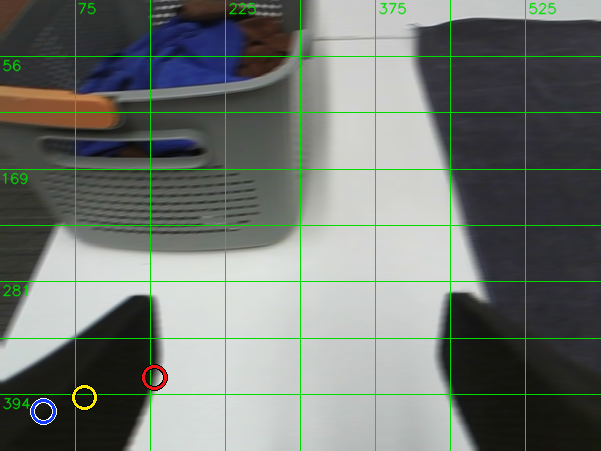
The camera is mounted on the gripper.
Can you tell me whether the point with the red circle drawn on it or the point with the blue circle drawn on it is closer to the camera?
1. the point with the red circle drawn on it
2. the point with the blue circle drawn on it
2
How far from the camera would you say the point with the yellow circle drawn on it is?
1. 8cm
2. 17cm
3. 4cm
1
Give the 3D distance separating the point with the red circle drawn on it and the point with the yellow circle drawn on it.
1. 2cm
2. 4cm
2
